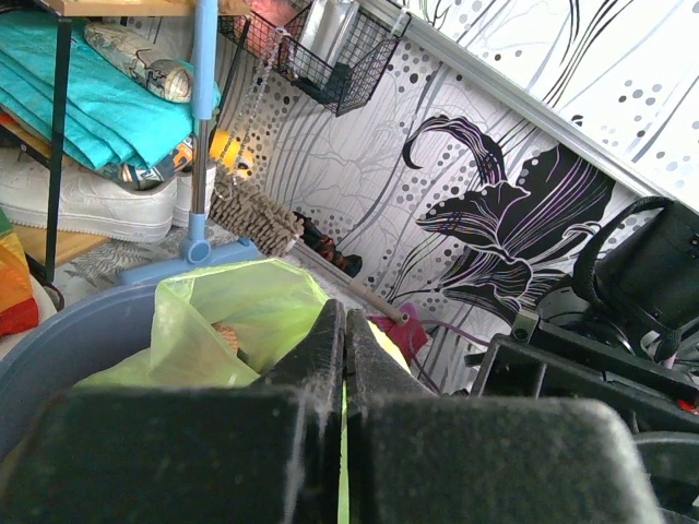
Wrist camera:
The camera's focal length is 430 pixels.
Operator: Is the spot at [180, 270] farther from the camera than the spot at [471, 204]?
Robot: no
Operator: Need depth of the spot at [179, 145] from the camera. Report lengths in millimeters. Roughly is fine. Just the number.
Robot: 544
Operator: How far off is the spot at [334, 143] from whoever took this picture in millimeters? Roughly is fine. Just the number.
Robot: 865
Operator: How far from the camera would you say the spot at [387, 217] is in millimeters? Roughly is fine. Just the number.
Robot: 892
Operator: Straight-line distance, the spot at [179, 145] to the spot at [334, 143] in millimeters? Roughly is fine. Just the number.
Robot: 385
Operator: does the spot at [440, 132] sit further than 1300 millimetres away from the lens
Robot: no
